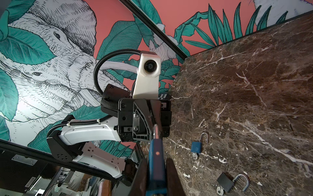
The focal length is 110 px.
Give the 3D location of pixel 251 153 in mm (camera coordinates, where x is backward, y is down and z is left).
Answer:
(-268, 118, -238)

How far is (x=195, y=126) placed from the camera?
1.485 ft

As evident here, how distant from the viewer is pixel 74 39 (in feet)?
2.08

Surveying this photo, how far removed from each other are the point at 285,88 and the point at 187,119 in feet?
1.04

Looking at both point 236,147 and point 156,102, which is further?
point 236,147

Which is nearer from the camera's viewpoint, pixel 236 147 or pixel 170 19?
pixel 236 147

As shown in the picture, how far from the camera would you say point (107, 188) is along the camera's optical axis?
0.80 m

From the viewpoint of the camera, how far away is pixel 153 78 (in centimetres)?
19.6

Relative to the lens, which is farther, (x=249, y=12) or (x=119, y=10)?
(x=119, y=10)

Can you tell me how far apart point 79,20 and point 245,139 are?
92.7 cm

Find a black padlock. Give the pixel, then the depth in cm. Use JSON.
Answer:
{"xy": [226, 184], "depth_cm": 27.2}

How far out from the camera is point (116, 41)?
71.8 centimetres

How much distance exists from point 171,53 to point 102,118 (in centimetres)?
71.4

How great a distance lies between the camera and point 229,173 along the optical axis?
0.29 metres

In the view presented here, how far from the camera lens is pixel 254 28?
448 millimetres

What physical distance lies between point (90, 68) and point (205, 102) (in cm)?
68.3

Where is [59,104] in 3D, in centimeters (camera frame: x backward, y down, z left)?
(-65.2, 1.4, 56.6)

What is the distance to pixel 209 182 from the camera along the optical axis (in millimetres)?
316
